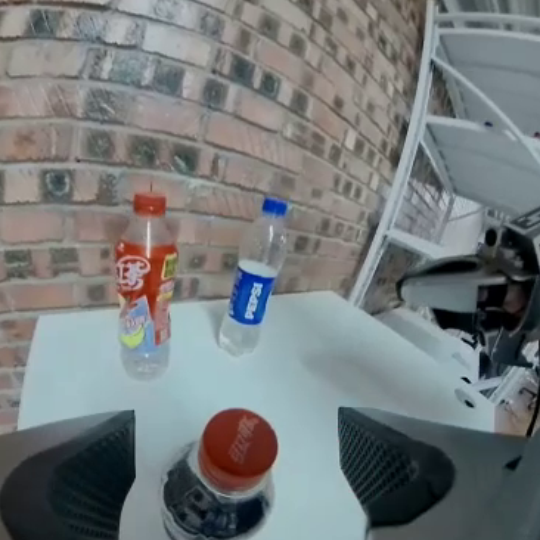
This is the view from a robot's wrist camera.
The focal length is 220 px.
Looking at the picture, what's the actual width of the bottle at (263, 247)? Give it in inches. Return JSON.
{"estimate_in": 2.1}

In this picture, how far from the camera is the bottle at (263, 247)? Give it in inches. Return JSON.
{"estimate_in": 11.4}

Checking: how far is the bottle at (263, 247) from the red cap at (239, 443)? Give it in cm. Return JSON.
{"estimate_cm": 24.8}

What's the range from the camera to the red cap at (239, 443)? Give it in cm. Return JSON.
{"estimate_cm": 7.3}

